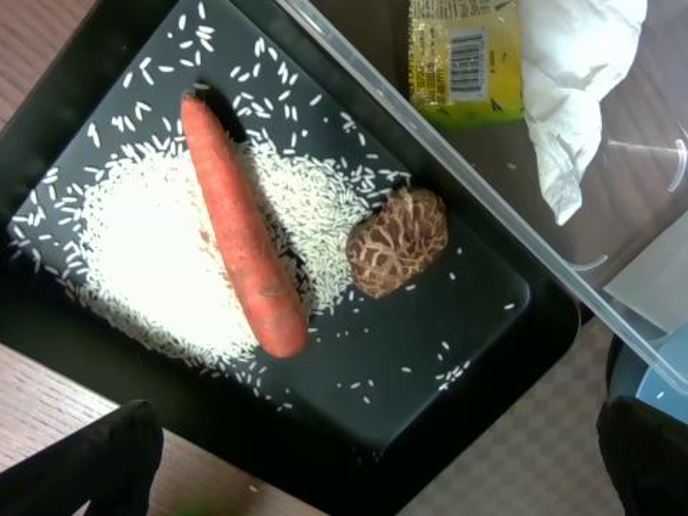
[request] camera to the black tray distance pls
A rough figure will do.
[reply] 0.31 m
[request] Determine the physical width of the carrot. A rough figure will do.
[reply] 0.02 m
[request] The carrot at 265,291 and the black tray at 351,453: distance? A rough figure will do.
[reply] 0.14 m
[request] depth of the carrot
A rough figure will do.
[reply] 0.23 m
